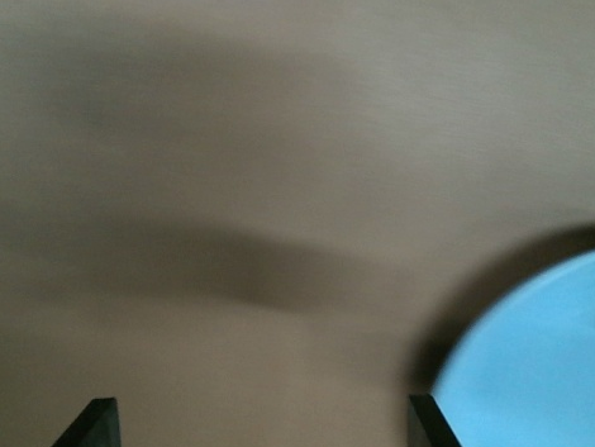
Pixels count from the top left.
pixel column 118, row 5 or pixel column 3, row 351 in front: pixel column 118, row 5
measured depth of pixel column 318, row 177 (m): 0.224
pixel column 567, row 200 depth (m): 0.226
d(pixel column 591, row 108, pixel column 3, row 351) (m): 0.306
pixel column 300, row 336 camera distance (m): 0.245
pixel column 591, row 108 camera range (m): 0.215
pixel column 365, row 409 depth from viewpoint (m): 0.256
